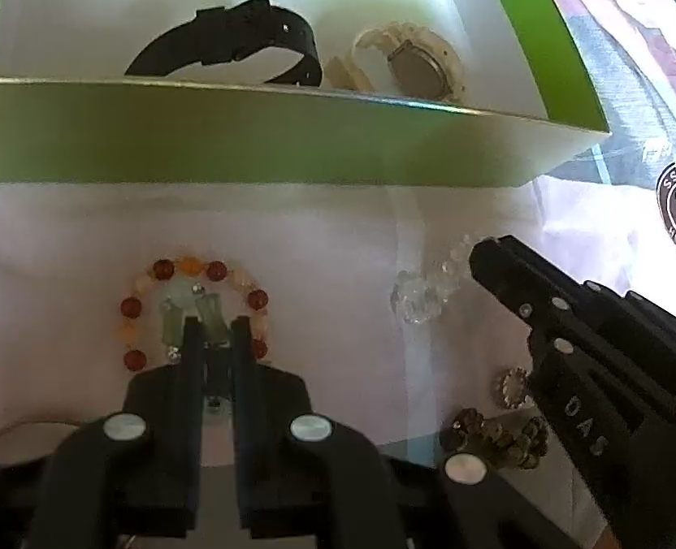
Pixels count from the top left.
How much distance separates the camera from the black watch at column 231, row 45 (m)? About 0.146 metres
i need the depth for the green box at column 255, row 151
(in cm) About 17.1 centimetres
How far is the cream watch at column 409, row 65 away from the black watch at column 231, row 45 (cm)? About 10.8 centimetres
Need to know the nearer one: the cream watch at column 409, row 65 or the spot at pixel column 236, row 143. The spot at pixel column 236, row 143
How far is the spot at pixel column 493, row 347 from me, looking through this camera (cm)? About 24.7 centimetres
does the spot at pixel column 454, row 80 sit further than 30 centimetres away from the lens No
